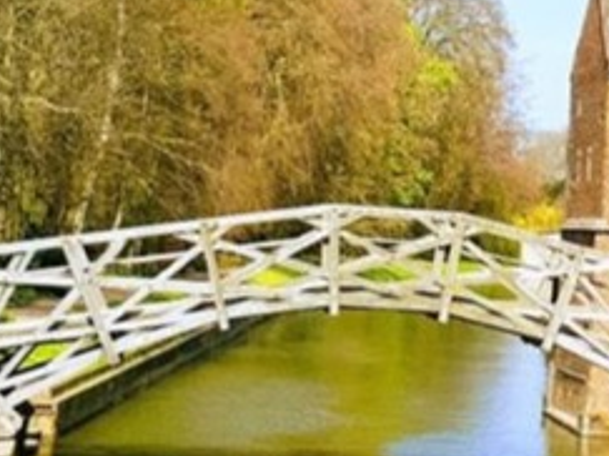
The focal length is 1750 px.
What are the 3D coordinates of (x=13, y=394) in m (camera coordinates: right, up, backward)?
(-3.67, -2.11, -22.77)

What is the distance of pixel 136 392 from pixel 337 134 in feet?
39.8

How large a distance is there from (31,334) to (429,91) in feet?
133

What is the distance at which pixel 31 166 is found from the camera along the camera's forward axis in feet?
116

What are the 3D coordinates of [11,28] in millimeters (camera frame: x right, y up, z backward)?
(-5099, 3489, -31068)

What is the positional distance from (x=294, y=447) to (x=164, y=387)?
28.7 ft

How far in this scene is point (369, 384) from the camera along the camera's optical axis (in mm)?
36667

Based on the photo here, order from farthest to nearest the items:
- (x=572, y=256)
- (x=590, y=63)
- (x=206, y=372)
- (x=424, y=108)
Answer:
(x=424, y=108)
(x=206, y=372)
(x=590, y=63)
(x=572, y=256)

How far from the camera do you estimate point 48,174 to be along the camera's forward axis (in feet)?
117

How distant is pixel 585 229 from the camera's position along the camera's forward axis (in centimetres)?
3071

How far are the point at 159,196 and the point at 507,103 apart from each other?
34367 mm

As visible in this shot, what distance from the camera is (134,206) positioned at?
39851 millimetres

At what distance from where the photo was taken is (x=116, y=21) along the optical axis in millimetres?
34568

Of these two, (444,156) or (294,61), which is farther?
(444,156)

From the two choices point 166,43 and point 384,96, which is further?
point 384,96

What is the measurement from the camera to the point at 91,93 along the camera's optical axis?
3403 centimetres

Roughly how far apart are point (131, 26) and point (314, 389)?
8.17m

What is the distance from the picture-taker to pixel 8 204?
120ft

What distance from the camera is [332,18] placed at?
4312 centimetres

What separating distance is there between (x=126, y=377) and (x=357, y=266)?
37.6 ft

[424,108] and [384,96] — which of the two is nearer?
[384,96]

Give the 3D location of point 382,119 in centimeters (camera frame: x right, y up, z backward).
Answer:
(202, 284, -4552)

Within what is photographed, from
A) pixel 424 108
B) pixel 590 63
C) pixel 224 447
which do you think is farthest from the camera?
pixel 424 108
